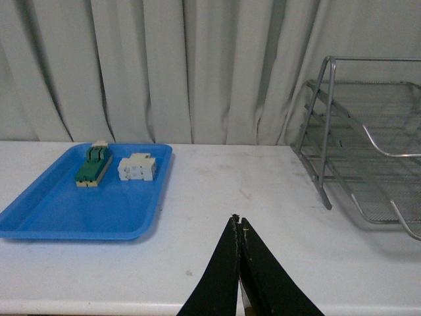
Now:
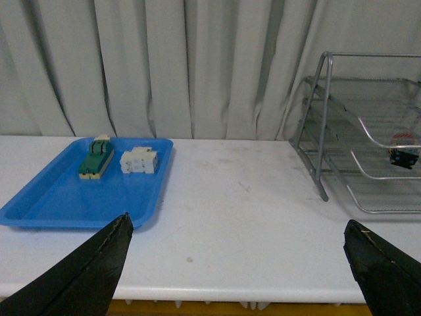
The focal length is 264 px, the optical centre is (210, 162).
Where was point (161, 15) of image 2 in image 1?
[160, 19]
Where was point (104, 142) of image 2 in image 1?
[102, 148]
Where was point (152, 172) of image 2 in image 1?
[150, 179]
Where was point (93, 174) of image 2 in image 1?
[90, 182]
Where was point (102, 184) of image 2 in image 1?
[100, 192]
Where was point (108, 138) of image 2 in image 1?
[106, 144]
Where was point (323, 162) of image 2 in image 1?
[326, 168]
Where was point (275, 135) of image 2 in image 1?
[277, 140]
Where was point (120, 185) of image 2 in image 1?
[117, 193]
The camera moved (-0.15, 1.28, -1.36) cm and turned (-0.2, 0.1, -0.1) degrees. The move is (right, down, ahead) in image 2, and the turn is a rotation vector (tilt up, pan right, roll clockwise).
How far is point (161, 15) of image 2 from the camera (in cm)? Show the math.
Same point in image 1: (160, 19)
Lens distortion: small
Without the rotation = (160, 19) rotated by (0.2, -0.1, 0.1) degrees = (160, 18)
Parallax in y = 18 - 15 = 3 px, too small to triangulate
Estimated depth ~ 56.4 cm
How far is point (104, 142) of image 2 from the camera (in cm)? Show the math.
Same point in image 1: (102, 148)
Lens distortion: small
Without the rotation = (102, 148) rotated by (0.2, -0.1, 0.1) degrees = (101, 147)
Parallax in y = 147 - 142 = 5 px, too small to triangulate
Estimated depth ~ 62.1 cm
